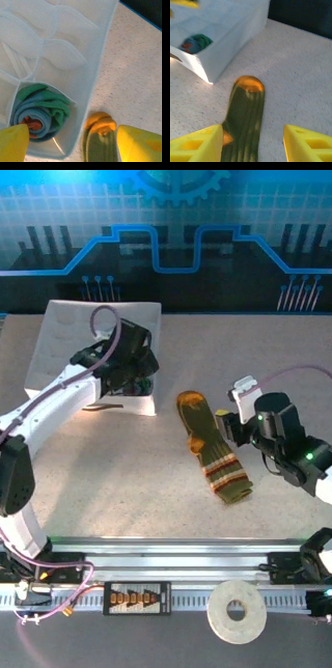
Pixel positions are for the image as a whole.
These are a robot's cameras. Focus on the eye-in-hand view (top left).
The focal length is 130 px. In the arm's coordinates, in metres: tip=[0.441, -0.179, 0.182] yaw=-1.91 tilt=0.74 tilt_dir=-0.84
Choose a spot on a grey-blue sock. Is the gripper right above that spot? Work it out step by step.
Grey-blue sock: at (41, 112)
Where the gripper would land: (49, 121)
Offset right in the image ≈ -0.009 m
Offset up in the image ≈ 0.010 m
Image right, in the arm's axes = (cos(yaw), sin(yaw)) = (cos(-1.91), sin(-1.91)) = (-0.333, -0.943)
Image up, in the arm's axes = (-sin(yaw), cos(yaw)) = (0.943, -0.333)
Move = offset right × image right + offset up × image up = -0.009 × (-0.333, -0.943) + 0.010 × (0.943, -0.333) = (0.012, 0.005) m
New position = tip + move = (0.441, -0.179) + (0.012, 0.005) = (0.453, -0.174) m
Distance to move = √(0.012² + 0.005²) = 0.013 m
Lined up (within 0.02 m)? 0.013 < 0.02, so yes
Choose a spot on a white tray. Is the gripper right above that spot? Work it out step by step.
White tray: at (97, 68)
Where the gripper would land: (49, 121)
Offset right in the image ≈ 0.064 m
Offset up in the image ≈ 0.068 m
Image right, in the arm's axes = (cos(yaw), sin(yaw)) = (cos(-1.91), sin(-1.91)) = (-0.333, -0.943)
Image up, in the arm's axes = (-sin(yaw), cos(yaw)) = (0.943, -0.333)
Move = offset right × image right + offset up × image up = 0.064 × (-0.333, -0.943) + 0.068 × (0.943, -0.333) = (0.043, -0.083) m
New position = tip + move = (0.441, -0.179) + (0.043, -0.083) = (0.484, -0.262) m
Distance to move = √(0.043² + (-0.083)²) = 0.093 m
Lined up (within 0.02 m)? 0.093 ≥ 0.02, so no
